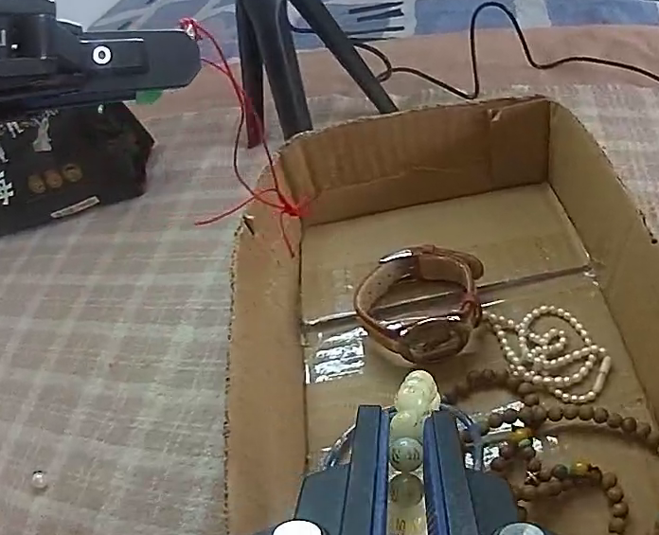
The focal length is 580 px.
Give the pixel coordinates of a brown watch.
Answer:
(424,310)

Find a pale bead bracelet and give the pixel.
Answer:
(415, 400)

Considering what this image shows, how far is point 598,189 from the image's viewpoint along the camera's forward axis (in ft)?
0.853

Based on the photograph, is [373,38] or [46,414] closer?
[46,414]

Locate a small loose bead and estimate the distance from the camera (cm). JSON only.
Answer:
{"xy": [38, 477], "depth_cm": 27.8}

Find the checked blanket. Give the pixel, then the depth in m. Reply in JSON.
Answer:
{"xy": [60, 333], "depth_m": 0.357}

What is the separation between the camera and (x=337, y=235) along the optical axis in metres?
0.345

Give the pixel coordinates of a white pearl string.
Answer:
(557,347)

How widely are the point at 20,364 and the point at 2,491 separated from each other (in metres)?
0.094

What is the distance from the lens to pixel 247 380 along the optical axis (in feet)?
0.752

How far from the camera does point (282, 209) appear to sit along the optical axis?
328mm

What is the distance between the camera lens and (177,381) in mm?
307

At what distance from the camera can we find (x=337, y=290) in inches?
12.38

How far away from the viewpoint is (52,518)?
0.262 meters

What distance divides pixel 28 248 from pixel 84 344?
0.148 metres

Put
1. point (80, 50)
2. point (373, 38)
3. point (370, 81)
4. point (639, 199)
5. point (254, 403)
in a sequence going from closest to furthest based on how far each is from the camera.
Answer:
point (80, 50), point (254, 403), point (639, 199), point (370, 81), point (373, 38)

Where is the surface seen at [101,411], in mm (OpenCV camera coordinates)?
(-130, 80, 304)

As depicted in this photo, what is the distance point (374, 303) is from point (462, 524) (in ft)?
0.717

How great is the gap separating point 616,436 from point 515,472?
49mm

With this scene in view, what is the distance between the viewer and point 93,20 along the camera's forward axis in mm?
951

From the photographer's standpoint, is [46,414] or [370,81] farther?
[370,81]

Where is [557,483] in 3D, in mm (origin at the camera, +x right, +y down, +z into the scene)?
(86, 83, 201)
